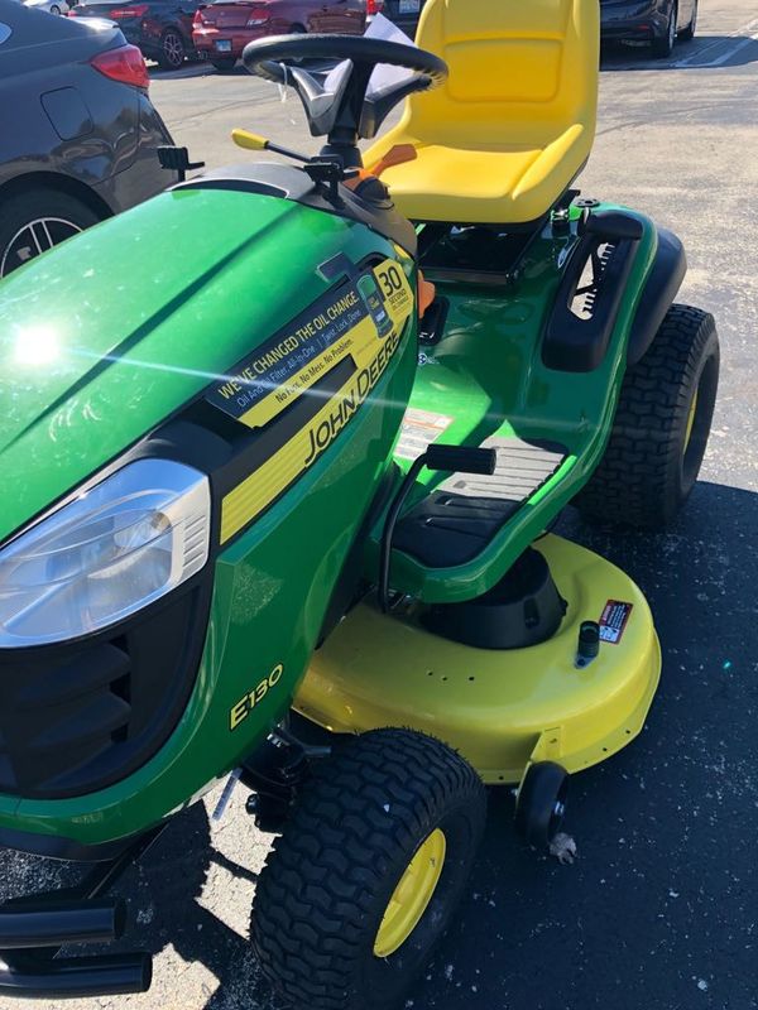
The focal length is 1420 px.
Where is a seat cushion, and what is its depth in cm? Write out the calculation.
Position in the image: (485, 179)
Endpoints: (392, 192), (581, 164)
Size in pixels = √((581 - 392)² + (192 - 164)²) = 191 px
Real size ≈ 43.0 cm
Distance from the camera = focal length · real size / size in pixels = 1420 · 43.0 / 191 = 319.7 cm
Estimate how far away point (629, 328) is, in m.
3.176
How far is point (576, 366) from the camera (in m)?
3.115
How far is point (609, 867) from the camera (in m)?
2.692
